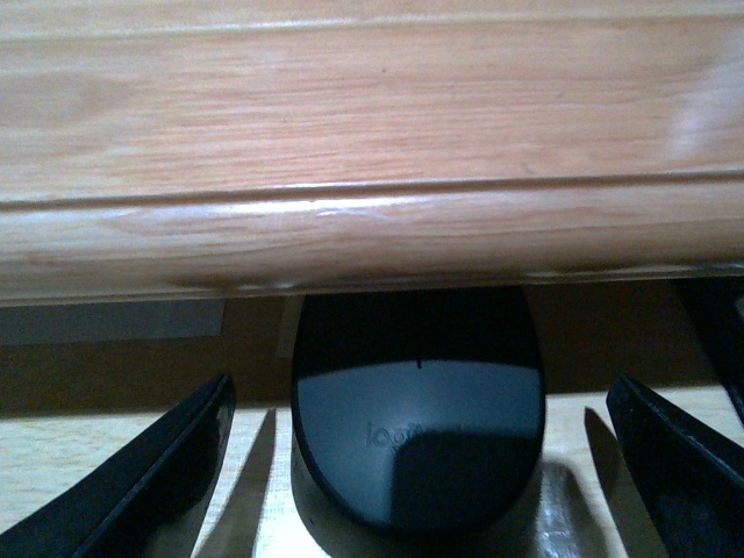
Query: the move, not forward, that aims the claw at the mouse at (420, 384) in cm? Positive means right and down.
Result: [0.2, -0.2]
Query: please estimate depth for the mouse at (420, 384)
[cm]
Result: 9.9
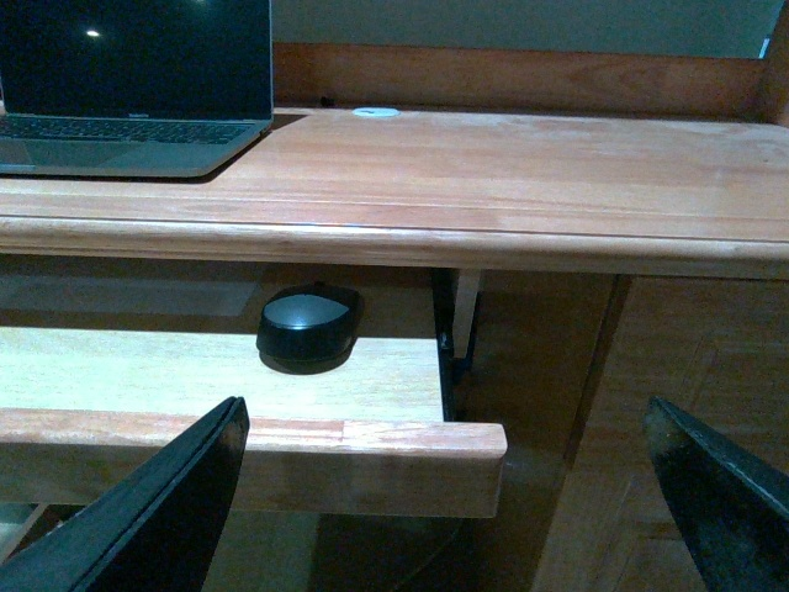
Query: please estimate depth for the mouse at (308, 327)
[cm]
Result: 29.6
